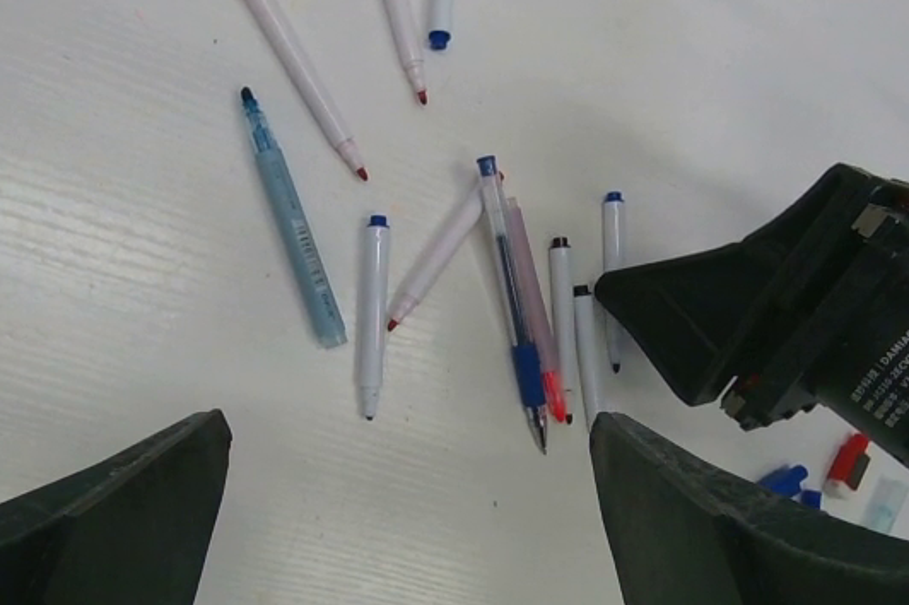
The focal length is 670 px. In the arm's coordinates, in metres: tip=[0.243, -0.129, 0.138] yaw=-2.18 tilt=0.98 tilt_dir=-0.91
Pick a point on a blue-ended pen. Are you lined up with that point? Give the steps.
Blue-ended pen: at (318, 298)
Spot straight below the gripper: (291, 405)
Error right in the picture ≈ 0.009 m
Error up in the picture ≈ 0.042 m
Picture right, in the arm's axes = (cos(yaw), sin(yaw)) = (cos(-2.18), sin(-2.18)) = (-0.572, -0.820)
Picture up, in the arm's axes = (-sin(yaw), cos(yaw)) = (0.820, -0.572)
Move = error right · picture right + error up · picture up = 0.009 · (-0.572, -0.820) + 0.042 · (0.820, -0.572) = (0.029, -0.031) m
Goal = tip + move = (0.243, -0.129) + (0.029, -0.031) = (0.272, -0.160) m
Distance to move = √(0.029² + (-0.031)²) = 0.042 m
Lined up (within 0.02 m)? 0.042 ≥ 0.02, so no
